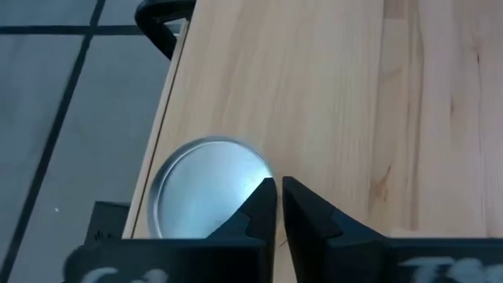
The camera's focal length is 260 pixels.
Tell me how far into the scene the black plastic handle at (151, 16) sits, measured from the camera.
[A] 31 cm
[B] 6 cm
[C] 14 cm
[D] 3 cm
A
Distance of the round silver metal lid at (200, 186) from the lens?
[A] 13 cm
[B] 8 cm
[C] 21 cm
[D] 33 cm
A
